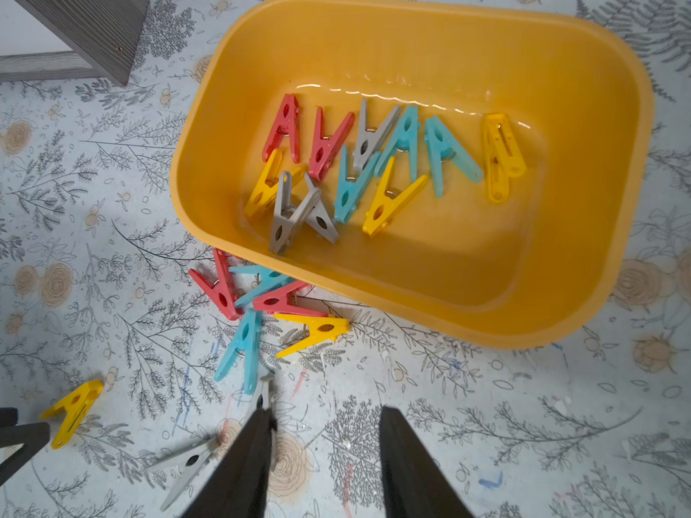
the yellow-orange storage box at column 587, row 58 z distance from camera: 16 centimeters.
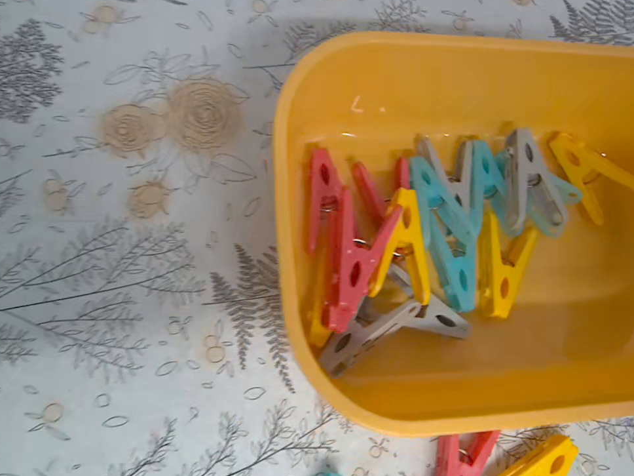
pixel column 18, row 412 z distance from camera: 19 centimeters.
